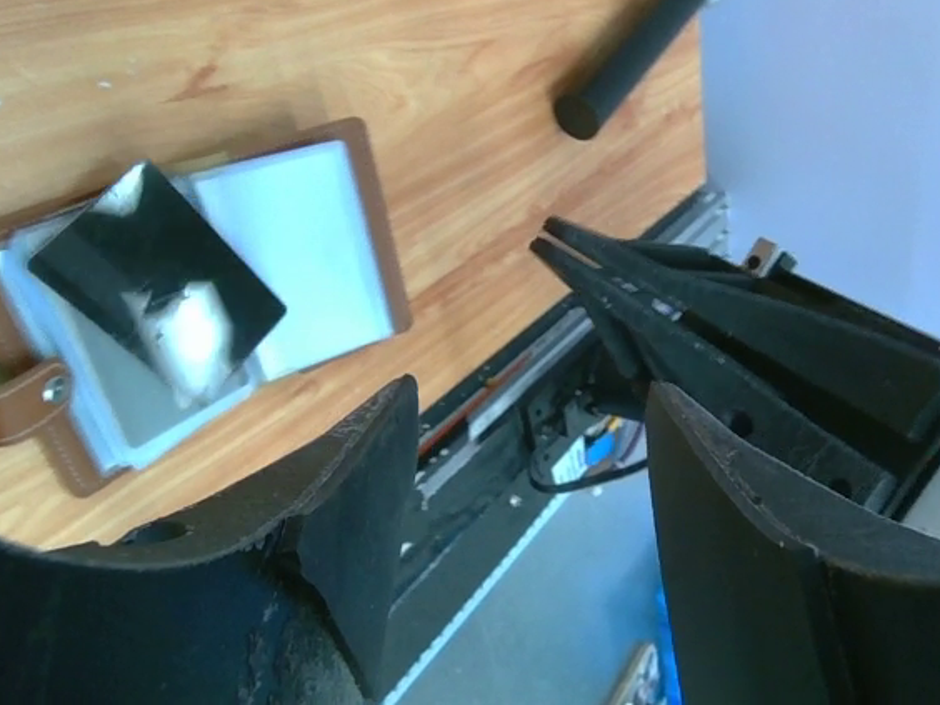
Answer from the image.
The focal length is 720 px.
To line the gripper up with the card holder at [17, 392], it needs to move 16.5 centimeters left.
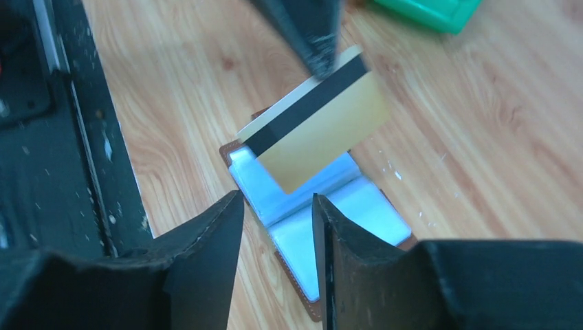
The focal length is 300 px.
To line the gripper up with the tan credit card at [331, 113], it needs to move 3.0 centimeters right.
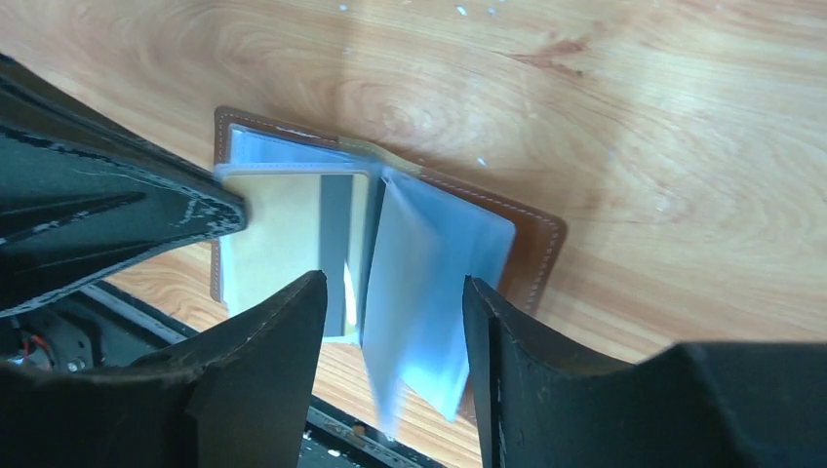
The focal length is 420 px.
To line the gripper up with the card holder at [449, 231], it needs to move 2.0 centimeters right.
